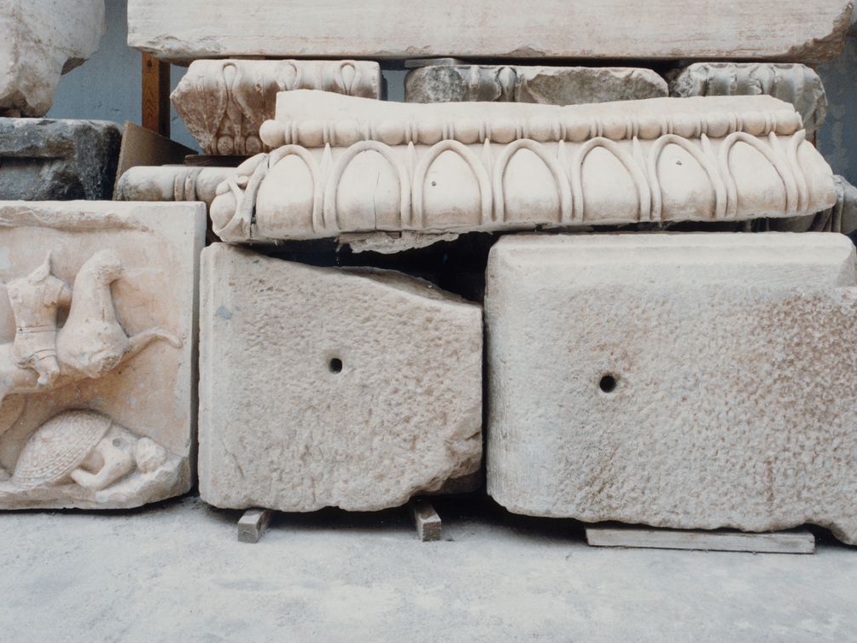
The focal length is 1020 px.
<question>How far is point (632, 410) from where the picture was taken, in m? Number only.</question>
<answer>1.46</answer>
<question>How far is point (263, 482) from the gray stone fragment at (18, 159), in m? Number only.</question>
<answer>0.76</answer>
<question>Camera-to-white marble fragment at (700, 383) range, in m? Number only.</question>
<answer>1.45</answer>
